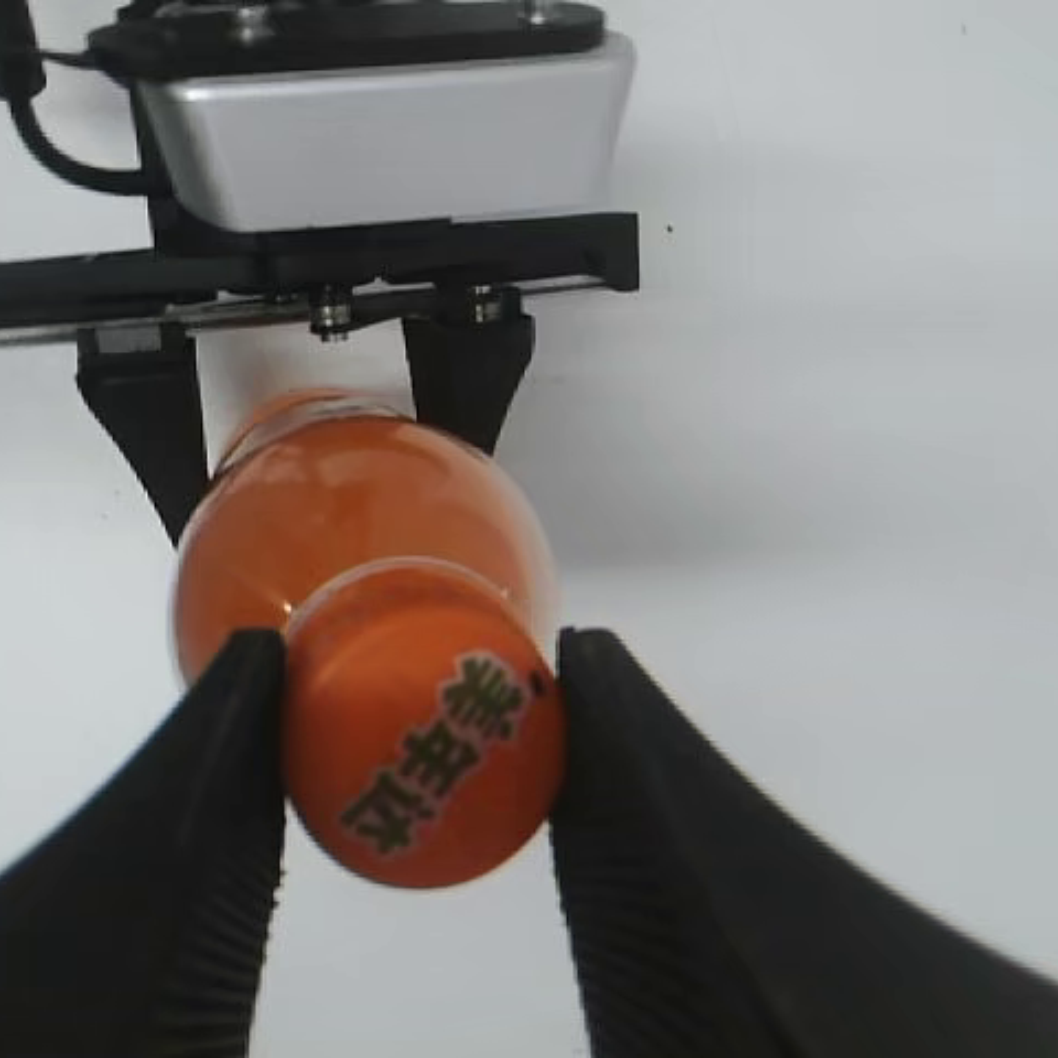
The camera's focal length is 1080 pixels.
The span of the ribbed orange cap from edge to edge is 27 millimetres.
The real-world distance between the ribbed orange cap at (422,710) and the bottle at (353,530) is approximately 42 millimetres.
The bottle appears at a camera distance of 139 millimetres.
